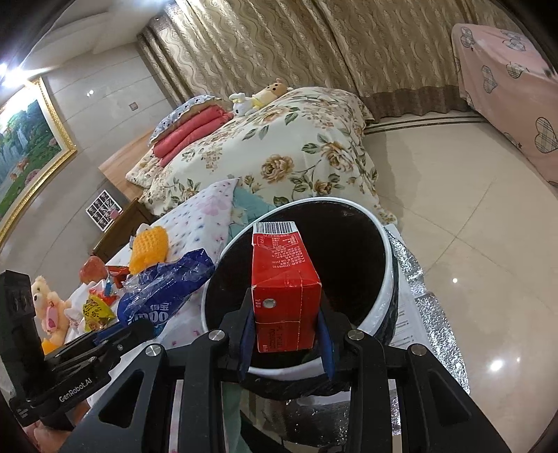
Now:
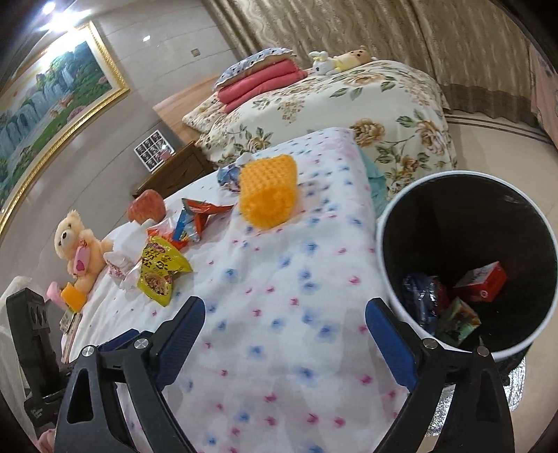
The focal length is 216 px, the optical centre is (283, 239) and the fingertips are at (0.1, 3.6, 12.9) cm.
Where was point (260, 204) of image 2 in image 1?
[138, 267]
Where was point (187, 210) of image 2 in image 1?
[110, 274]
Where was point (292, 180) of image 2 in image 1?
[159, 246]
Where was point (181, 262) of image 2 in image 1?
[108, 312]
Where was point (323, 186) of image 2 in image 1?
[183, 245]
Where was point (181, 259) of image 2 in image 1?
[108, 309]
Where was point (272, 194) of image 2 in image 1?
[143, 260]
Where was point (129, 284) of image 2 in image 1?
[81, 330]
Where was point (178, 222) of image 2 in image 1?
[107, 283]
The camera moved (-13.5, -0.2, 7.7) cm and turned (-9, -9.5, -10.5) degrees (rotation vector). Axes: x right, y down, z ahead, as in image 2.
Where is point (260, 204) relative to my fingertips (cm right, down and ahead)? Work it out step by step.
Same point in image 1: (138, 267)
Lens distortion: too large to triangulate
Depth: about 20.0 cm
Right of the camera = (x - centre x) * depth / focal length = (260 - 283) * 20.0 / 216 = -2.1 cm
Down from the camera = (y - centre y) * depth / focal length = (204 - 239) * 20.0 / 216 = -3.2 cm
From the fingertips = (right, down, depth) - fingertips = (-2.1, -3.2, 20.0) - (0.1, 3.6, 12.9) = (-2.2, -6.8, 7.1) cm
Between the fingers? no
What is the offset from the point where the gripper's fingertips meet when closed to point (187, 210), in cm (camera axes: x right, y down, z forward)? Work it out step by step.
Same point in image 1: (110, 274)
Lens distortion: too large to triangulate
Depth: about 26.7 cm
Right of the camera: about -13.0 cm
Down from the camera: about -3.9 cm
From the fingertips = (right, down, depth) - fingertips = (-13.0, -3.9, 26.7) - (0.1, 3.6, 12.9) = (-13.1, -7.5, 13.8) cm
Between the fingers? no
